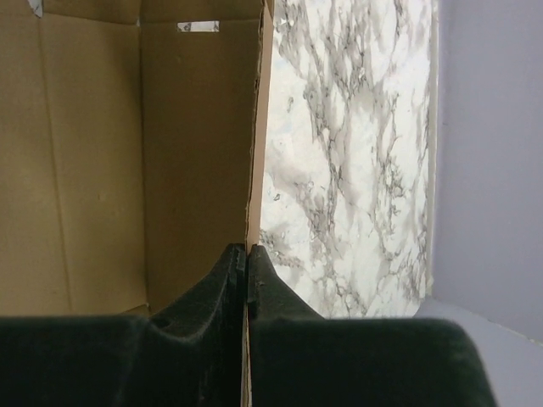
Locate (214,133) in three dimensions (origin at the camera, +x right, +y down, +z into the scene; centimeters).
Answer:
(-3.1, -3.8, 19.9)

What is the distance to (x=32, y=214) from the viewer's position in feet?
0.61

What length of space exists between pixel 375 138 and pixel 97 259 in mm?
314

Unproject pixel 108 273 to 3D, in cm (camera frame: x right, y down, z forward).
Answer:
(-10.1, 4.3, 22.3)

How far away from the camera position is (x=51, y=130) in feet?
0.60

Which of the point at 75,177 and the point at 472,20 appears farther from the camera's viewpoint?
the point at 472,20

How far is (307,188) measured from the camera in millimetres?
352

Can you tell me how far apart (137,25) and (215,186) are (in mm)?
98

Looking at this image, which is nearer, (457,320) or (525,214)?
(525,214)

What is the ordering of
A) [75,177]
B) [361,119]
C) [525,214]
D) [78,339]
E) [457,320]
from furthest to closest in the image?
[457,320], [525,214], [361,119], [75,177], [78,339]

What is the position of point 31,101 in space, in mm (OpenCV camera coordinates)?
(-116, -49, 173)

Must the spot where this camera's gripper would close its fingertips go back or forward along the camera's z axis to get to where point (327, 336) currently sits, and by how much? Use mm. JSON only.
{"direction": "back", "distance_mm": 117}

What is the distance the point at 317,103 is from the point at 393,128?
15.1cm

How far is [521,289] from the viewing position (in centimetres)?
60.0

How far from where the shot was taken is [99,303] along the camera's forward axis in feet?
0.74

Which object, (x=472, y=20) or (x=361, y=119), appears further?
(x=472, y=20)

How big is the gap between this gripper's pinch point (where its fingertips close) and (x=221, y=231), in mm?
62

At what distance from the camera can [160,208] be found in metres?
0.22

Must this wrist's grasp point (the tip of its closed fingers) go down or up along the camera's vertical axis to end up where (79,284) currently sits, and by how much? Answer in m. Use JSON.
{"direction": "down", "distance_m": 0.028}

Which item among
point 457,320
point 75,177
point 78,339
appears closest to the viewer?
point 78,339

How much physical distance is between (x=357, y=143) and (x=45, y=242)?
303mm

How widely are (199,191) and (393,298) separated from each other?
48.8 cm

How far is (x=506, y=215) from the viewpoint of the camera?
21.44 inches

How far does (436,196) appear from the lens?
0.61 m

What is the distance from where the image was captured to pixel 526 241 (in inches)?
21.50

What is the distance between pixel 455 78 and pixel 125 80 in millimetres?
439

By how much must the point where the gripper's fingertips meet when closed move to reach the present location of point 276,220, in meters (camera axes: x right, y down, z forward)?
(0.013, -0.004, 0.183)
